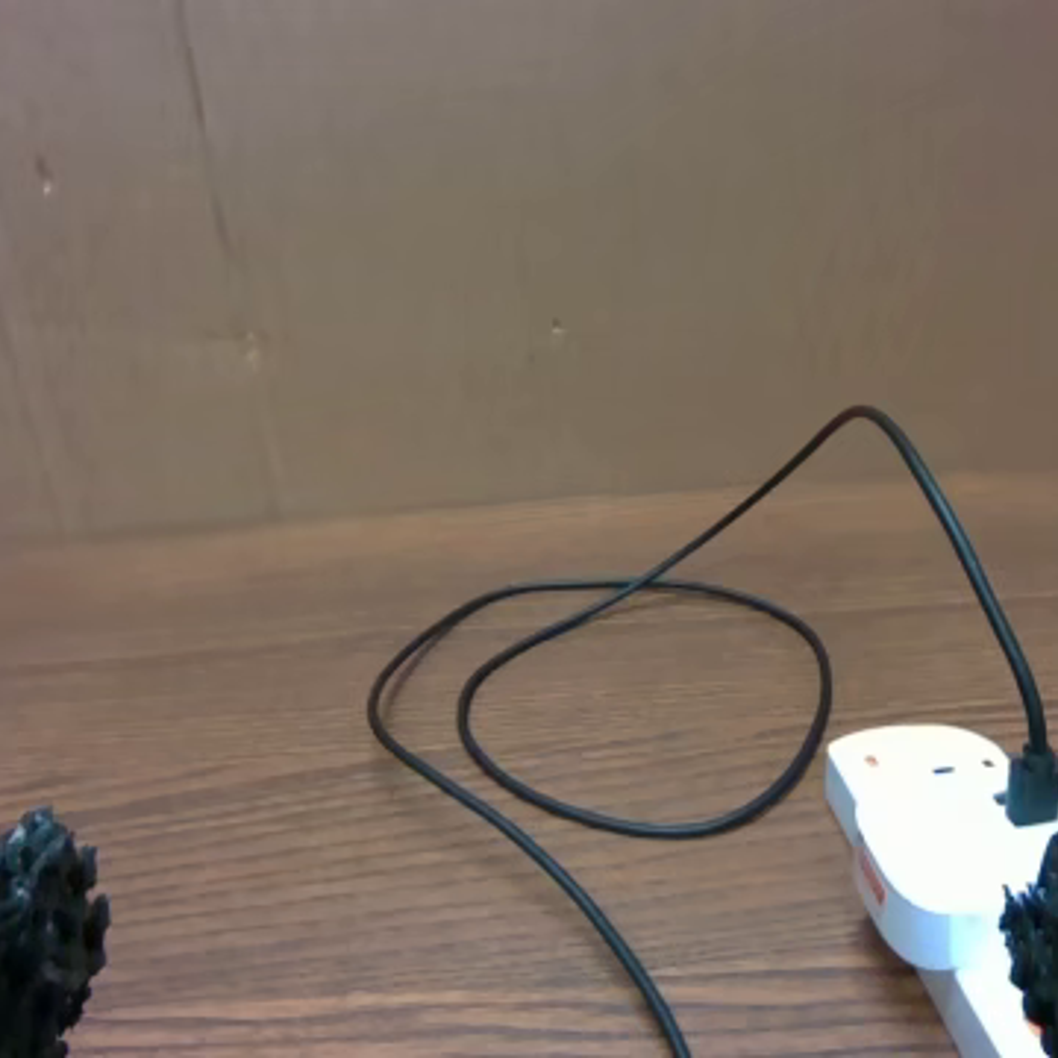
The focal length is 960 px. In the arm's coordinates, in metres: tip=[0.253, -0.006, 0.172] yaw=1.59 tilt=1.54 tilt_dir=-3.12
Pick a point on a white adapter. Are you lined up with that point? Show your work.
White adapter: at (944, 853)
Where the gripper would land if lowered vertically: below the picture
Offset right in the picture: about 0.093 m
Offset up in the picture: about 0.126 m
Picture right, in the arm's axes = (cos(yaw), sin(yaw)) = (cos(1.59), sin(1.59)) = (-0.019, 1.000)
Picture up, in the arm's axes = (-sin(yaw), cos(yaw)) = (-1.000, -0.019)
Move = offset right * picture right + offset up * picture up = 0.093 * (-0.019, 1.000) + 0.126 * (-1.000, -0.019) = (-0.128, 0.091) m
Target = tip + move = (0.253, -0.006) + (-0.128, 0.091) = (0.125, 0.085) m
Length of the move = sqrt((-0.128)^2 + 0.091^2) = 0.157 m
Lined up (within 0.02 m)? 0.157 >= 0.02, so no
